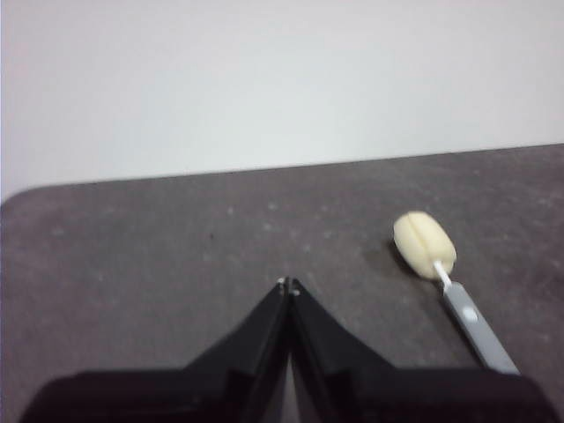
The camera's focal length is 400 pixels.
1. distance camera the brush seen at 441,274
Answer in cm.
40.5 centimetres
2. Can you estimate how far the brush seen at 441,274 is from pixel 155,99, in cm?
55.1 centimetres
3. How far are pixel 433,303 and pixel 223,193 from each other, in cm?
40.0 centimetres
